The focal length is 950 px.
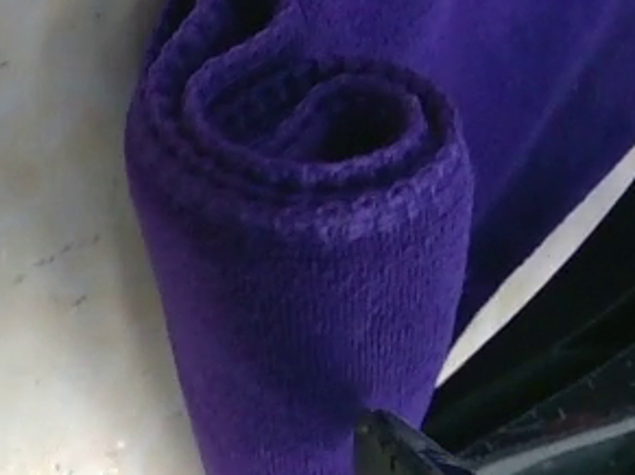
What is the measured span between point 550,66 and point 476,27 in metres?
0.03

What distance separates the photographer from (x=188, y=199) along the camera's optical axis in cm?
13.5

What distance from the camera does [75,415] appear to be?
182 millimetres

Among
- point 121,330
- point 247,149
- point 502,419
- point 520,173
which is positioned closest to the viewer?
point 247,149

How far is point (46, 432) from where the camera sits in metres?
0.18

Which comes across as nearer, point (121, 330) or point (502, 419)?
point (121, 330)

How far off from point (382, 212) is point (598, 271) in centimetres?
9.6

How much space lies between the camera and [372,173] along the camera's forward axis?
139 mm

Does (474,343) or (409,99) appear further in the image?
(474,343)

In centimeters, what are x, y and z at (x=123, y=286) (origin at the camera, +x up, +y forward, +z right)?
(-0.9, 17.8, -3.8)

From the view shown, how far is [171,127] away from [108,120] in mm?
25

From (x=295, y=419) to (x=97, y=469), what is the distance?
0.06 m

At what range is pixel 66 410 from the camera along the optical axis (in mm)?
179

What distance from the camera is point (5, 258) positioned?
0.15 meters

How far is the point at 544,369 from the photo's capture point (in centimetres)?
21.3

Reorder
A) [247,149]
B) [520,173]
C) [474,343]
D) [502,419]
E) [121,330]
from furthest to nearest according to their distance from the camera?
1. [474,343]
2. [520,173]
3. [502,419]
4. [121,330]
5. [247,149]

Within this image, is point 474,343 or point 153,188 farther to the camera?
point 474,343

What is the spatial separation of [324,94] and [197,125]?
24 millimetres

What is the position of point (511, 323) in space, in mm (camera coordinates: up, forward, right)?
(-20, 221, 43)

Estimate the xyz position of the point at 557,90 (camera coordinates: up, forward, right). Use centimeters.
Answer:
(3.6, 25.0, 5.8)

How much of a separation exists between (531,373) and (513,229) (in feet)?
0.19

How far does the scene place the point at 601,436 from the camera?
0.666ft

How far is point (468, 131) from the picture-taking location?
231 mm
